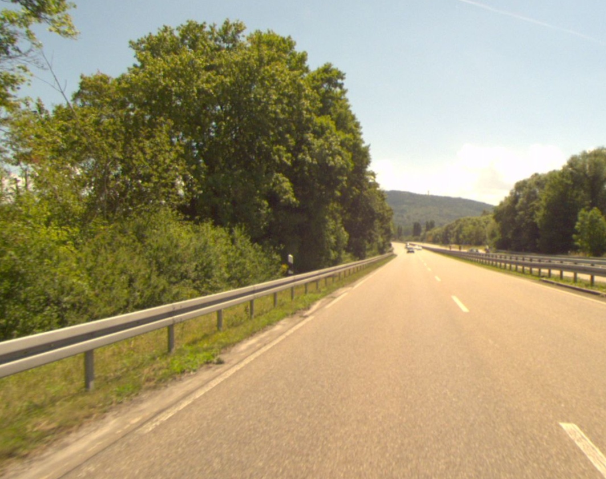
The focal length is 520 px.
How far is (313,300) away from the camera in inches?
647

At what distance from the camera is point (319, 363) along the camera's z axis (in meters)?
7.70

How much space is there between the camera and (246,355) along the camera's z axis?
8663mm

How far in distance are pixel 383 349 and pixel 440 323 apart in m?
3.06

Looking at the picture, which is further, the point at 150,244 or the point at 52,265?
the point at 150,244

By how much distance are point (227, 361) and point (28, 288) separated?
3.60 m

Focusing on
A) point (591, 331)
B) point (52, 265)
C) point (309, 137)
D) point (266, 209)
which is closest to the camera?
point (591, 331)

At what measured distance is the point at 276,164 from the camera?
2705 cm

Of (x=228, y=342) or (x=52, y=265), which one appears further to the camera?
(x=52, y=265)

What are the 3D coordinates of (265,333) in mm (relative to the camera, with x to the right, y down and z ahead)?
(-622, 1850, 10537)

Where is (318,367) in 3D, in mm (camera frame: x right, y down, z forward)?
(296, 1826, 7420)

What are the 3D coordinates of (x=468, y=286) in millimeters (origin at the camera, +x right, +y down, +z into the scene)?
(6925, 1922, 20428)

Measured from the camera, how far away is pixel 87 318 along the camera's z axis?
1113 centimetres

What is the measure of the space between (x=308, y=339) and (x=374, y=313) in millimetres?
3916

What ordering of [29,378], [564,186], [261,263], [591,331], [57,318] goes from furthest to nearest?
[564,186] > [261,263] > [57,318] > [591,331] > [29,378]

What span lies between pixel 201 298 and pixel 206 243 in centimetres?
272

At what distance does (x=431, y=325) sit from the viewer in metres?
10.7

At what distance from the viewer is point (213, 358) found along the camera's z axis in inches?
329

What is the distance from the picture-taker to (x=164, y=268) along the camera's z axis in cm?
1487

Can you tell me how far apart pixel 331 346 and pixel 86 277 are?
6467 millimetres

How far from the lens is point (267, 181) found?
25.1m

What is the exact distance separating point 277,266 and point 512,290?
10754mm

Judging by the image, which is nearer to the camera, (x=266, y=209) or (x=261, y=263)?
(x=261, y=263)
